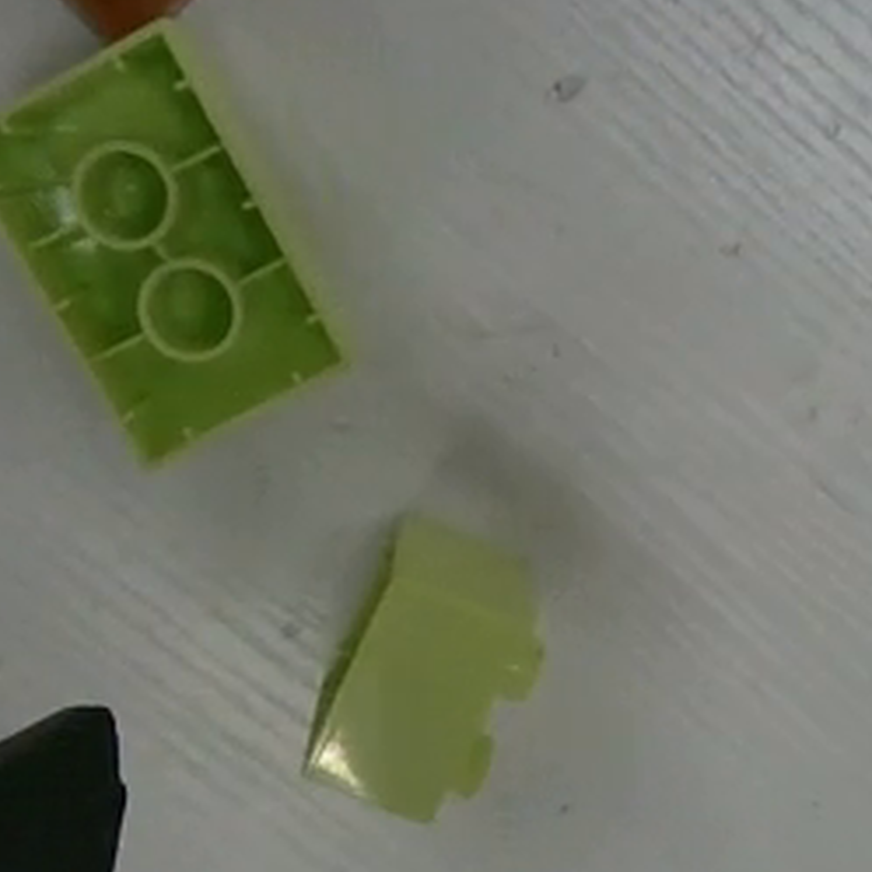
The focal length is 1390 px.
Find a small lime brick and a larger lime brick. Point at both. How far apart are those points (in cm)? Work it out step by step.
Small lime brick: at (425, 663), depth ~ 18.4 cm
Larger lime brick: at (152, 288), depth ~ 17.6 cm
Difference across the image ~ 5.9 cm
Depth difference = 18.4 - 17.6 = 0.8 cm
Distance = sqrt(difference across the image**2 + depth difference**2) = sqrt(5.9**2 + 0.8**2) = 6.0 cm
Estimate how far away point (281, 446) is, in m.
0.204
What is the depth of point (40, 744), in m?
0.129
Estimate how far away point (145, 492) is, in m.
0.205
